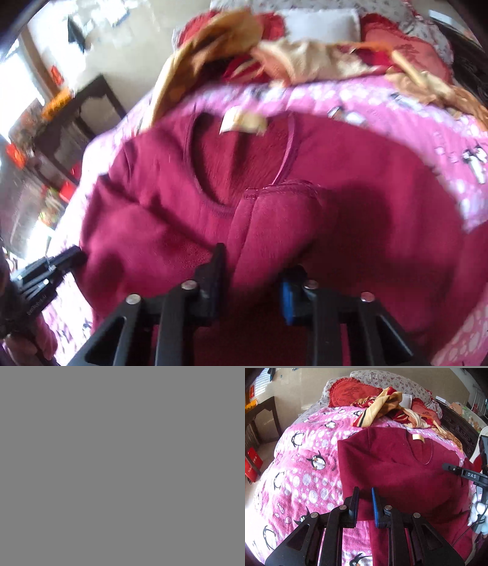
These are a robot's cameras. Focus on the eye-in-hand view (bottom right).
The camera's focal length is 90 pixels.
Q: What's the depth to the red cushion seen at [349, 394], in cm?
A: 50.7 cm
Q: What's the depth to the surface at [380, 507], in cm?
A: 8.0 cm
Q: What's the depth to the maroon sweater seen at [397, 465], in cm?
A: 19.0 cm
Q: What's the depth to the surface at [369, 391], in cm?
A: 50.8 cm
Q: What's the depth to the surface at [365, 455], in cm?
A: 19.3 cm
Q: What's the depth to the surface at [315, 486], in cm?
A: 15.9 cm
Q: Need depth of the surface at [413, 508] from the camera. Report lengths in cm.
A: 13.7 cm
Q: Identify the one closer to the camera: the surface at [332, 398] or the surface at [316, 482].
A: the surface at [316, 482]
